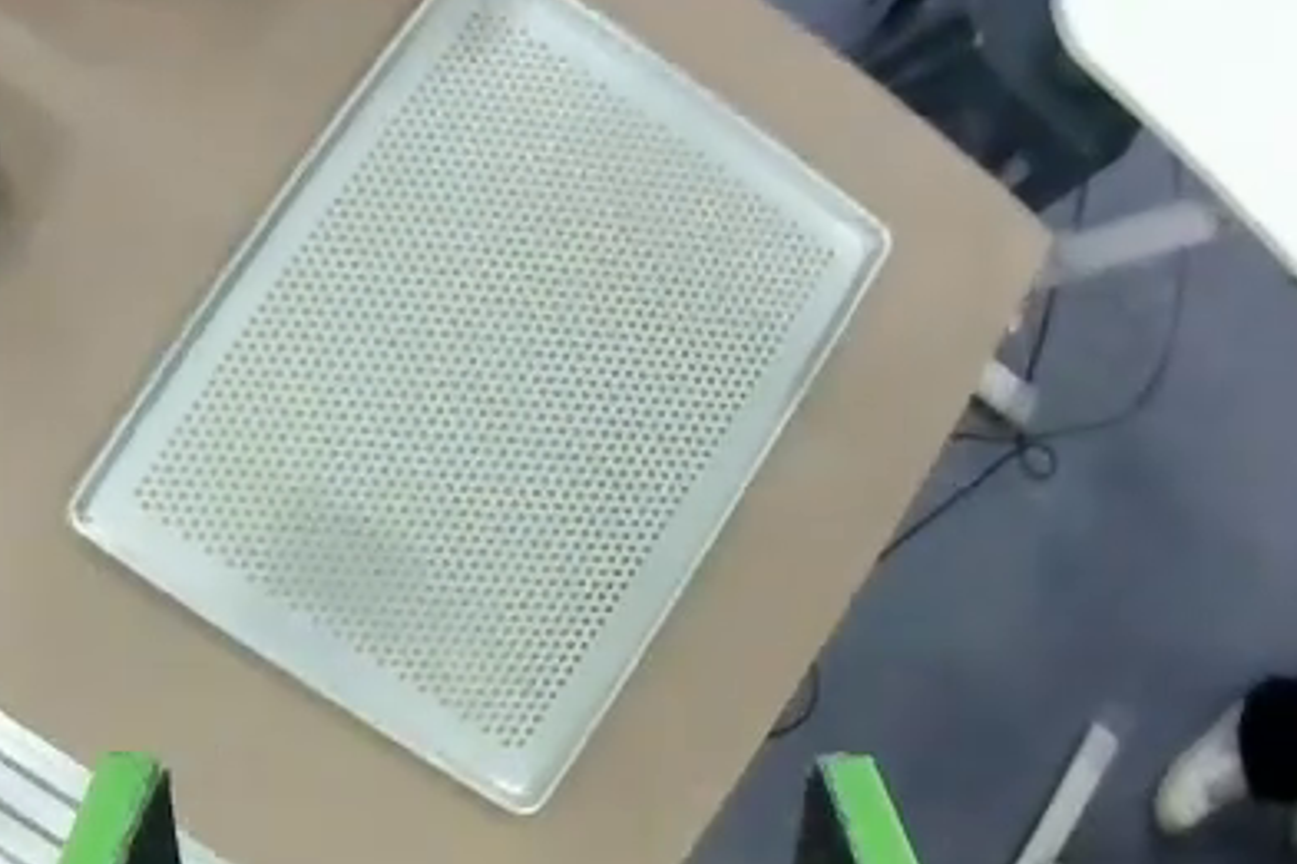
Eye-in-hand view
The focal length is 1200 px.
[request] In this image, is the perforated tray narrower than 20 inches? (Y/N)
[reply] Y
